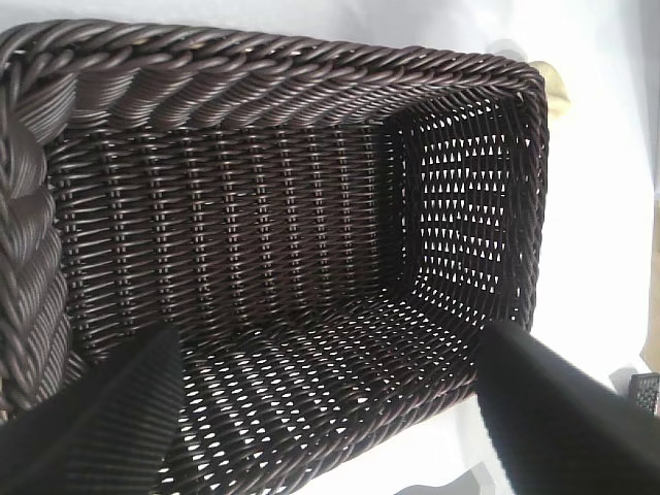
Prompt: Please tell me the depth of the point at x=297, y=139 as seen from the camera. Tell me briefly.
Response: 12.7 in, roughly.

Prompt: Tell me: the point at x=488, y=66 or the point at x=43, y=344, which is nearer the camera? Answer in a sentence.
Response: The nearer one is the point at x=43, y=344.

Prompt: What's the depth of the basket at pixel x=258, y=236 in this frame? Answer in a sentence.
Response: That's 12.4 in.

